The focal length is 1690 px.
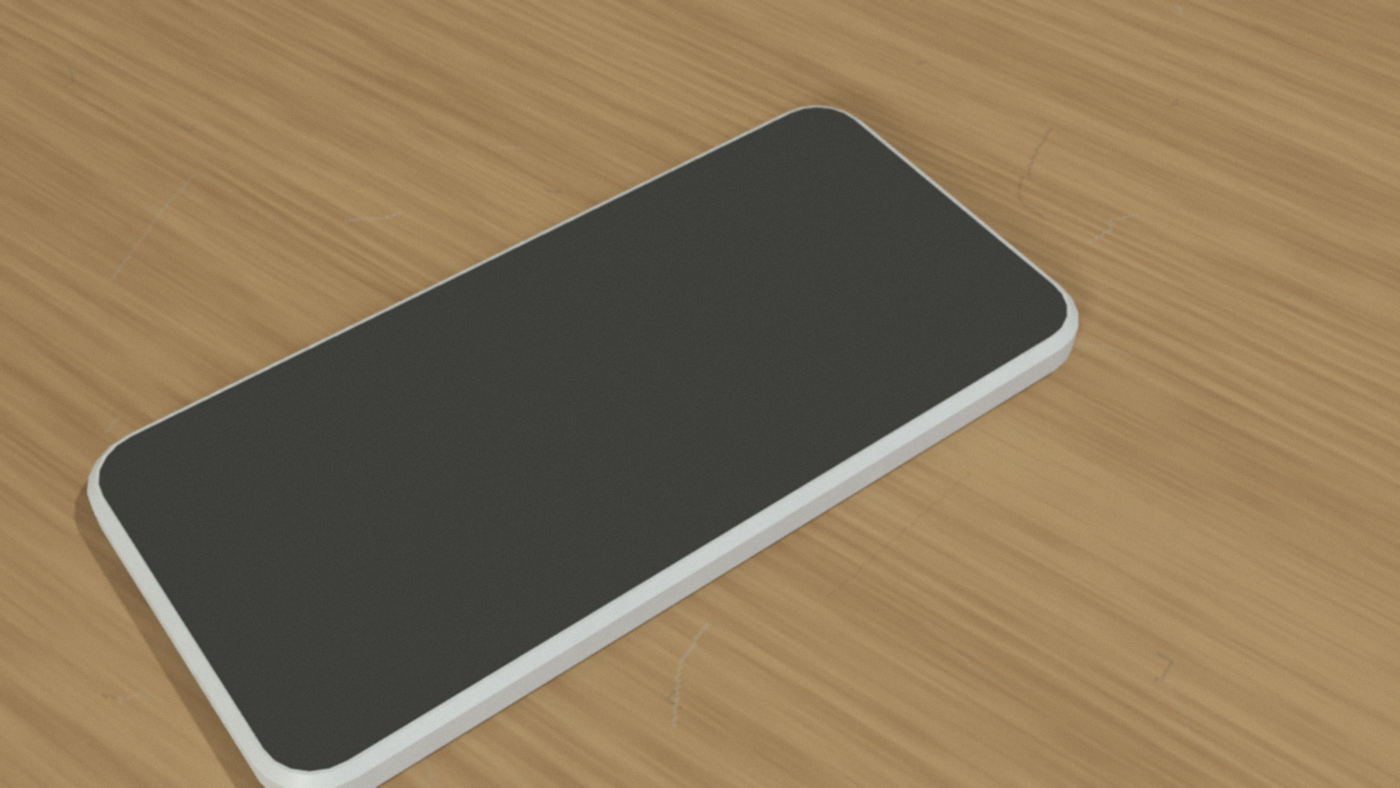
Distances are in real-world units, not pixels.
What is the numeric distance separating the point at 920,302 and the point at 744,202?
37 millimetres

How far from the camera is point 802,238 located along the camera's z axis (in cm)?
28.6

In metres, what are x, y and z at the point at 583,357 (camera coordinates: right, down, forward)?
(-0.019, -0.006, 0.268)

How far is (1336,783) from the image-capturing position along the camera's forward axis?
230 mm

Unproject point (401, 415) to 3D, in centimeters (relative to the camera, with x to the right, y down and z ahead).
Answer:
(-4.6, 0.3, 26.0)

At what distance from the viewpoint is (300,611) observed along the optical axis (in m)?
0.237

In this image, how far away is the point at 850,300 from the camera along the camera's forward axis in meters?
0.277

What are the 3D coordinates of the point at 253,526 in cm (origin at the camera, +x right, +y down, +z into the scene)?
(-6.5, 1.9, 24.6)

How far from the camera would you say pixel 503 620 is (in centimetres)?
23.6

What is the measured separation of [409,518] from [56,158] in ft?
0.379

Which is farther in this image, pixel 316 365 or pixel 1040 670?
pixel 316 365

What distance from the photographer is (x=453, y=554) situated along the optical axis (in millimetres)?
243

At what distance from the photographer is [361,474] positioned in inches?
9.95

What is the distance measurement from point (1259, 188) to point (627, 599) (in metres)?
0.147

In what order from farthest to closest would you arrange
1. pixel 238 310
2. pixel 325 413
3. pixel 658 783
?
pixel 238 310 > pixel 325 413 > pixel 658 783

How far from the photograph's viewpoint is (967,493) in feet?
0.858

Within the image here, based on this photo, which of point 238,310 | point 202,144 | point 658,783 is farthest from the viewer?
point 202,144

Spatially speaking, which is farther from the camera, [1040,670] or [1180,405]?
[1180,405]

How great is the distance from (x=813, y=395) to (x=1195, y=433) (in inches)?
2.45

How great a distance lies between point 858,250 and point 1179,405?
58 mm

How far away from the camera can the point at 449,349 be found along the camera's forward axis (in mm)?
269

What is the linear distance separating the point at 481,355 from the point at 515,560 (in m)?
0.040
